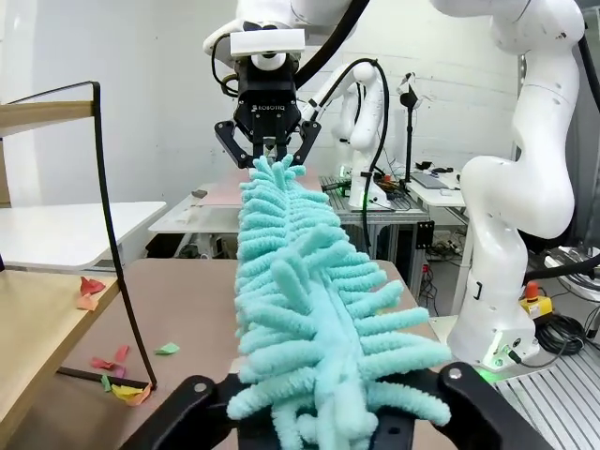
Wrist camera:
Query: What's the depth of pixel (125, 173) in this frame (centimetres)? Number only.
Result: 223.3
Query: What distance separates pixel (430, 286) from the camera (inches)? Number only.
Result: 93.4
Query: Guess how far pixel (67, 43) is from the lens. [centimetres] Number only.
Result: 127.9
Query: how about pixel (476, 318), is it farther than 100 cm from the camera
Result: No
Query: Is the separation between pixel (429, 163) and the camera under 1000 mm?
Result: No
